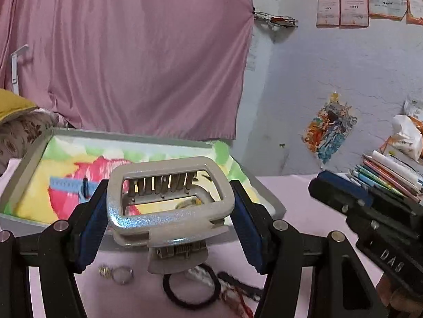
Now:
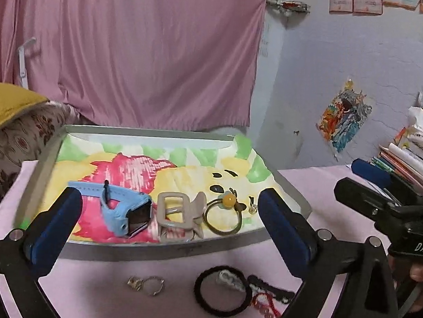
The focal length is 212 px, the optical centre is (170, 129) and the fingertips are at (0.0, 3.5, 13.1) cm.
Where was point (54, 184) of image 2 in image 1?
[38, 179]
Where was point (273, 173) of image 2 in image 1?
[250, 178]
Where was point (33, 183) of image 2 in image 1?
[17, 177]
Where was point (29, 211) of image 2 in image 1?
[12, 201]
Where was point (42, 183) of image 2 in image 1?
[26, 178]
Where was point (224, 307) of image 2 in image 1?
[192, 300]
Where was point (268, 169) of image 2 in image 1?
[245, 175]
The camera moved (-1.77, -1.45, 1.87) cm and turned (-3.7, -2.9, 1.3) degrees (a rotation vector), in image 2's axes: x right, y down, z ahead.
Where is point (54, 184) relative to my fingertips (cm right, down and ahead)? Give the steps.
In image 1: (38, 179)
Lens distortion: too large to triangulate
Depth by eye ≈ 24.8 cm
Right of the camera ≈ -15.5 cm
Down from the camera ≈ 7.3 cm
Offset = (right, down, depth) − fingertips = (-15.5, 7.3, 24.8) − (0.0, 3.5, 13.1) = (-15.5, 3.8, 11.7) cm
Is that point where the fingertips would close? no
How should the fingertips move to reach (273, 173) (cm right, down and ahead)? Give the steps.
In image 1: (250, 178)
Lens distortion: too large to triangulate
Depth by eye ≈ 32.1 cm
Right of the camera ≈ 17.4 cm
Down from the camera ≈ 7.3 cm
Offset = (right, down, depth) − fingertips = (17.4, 7.3, 32.1) − (0.0, 3.5, 13.1) = (17.4, 3.8, 19.0) cm
Is that point where the fingertips would close? no
